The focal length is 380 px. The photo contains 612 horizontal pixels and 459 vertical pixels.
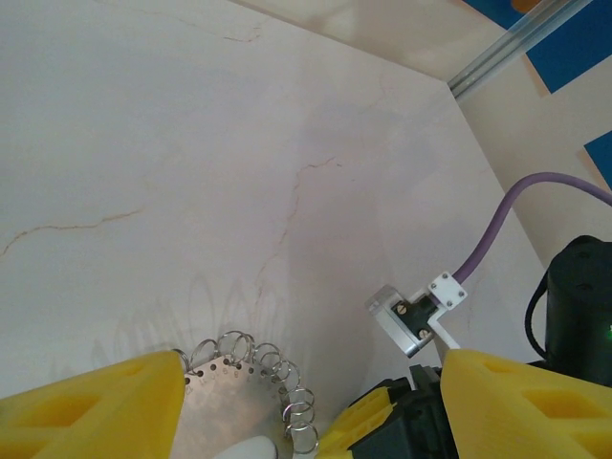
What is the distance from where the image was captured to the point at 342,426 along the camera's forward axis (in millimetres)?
257

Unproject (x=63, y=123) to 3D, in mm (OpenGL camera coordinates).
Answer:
(-173, 75, -265)

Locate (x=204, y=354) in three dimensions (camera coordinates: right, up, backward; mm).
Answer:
(-69, -84, -252)

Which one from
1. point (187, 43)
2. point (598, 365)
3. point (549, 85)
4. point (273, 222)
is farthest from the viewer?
point (549, 85)

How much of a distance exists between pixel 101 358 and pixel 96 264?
59mm

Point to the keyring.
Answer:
[225,403]

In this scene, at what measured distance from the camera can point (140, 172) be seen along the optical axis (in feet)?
0.929

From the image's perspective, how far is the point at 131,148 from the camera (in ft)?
0.943

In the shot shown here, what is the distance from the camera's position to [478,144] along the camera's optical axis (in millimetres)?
704

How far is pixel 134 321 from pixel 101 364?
3.0 cm

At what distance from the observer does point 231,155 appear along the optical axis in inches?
13.50

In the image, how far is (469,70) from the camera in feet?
2.472

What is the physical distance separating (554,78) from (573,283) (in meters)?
0.641

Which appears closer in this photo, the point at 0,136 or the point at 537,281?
the point at 0,136

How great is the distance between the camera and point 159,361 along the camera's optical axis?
0.083 metres

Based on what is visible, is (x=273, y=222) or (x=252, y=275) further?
(x=273, y=222)

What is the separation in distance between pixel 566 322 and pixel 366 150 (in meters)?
0.326

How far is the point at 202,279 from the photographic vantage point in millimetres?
274
